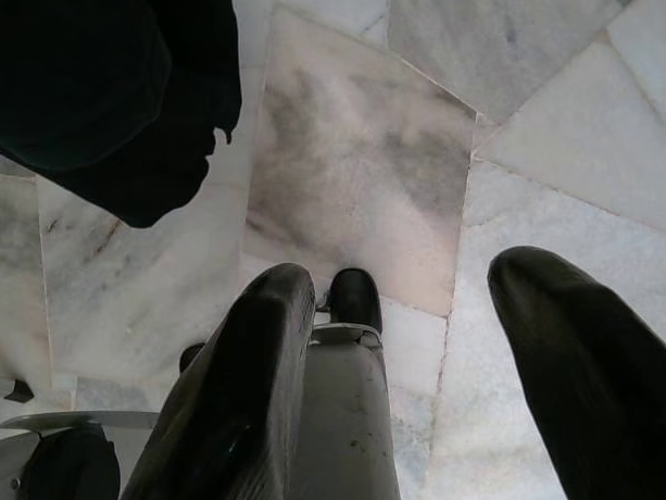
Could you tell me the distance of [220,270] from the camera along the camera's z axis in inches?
25.75

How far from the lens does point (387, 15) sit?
63.1 cm

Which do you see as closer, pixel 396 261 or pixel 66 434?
pixel 66 434

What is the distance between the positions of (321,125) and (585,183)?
0.38 m

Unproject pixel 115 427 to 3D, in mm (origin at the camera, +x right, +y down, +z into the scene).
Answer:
(-171, 140, 347)

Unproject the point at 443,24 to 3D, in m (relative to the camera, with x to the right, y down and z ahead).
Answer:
(0.158, -0.322, 0.623)

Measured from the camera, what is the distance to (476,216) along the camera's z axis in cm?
61.9

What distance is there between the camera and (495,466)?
24.34 inches

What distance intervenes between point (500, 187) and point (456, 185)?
0.197ft

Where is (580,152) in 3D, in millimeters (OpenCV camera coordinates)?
(345, -135, 608)

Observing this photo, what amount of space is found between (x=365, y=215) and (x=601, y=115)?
0.35 metres

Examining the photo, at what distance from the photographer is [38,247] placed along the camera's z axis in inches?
26.94

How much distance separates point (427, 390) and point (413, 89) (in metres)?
0.43

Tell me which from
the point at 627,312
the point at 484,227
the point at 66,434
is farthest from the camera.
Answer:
the point at 484,227

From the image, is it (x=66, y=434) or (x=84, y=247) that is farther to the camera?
(x=84, y=247)

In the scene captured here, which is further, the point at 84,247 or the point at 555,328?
the point at 84,247

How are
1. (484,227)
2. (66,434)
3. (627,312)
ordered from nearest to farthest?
(627,312) → (66,434) → (484,227)

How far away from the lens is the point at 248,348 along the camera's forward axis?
0.212ft

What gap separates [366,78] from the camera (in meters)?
0.63

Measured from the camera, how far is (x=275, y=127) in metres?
0.65

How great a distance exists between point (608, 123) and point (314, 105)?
41.2 cm

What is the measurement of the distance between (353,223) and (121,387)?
1.413 feet

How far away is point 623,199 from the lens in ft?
1.98
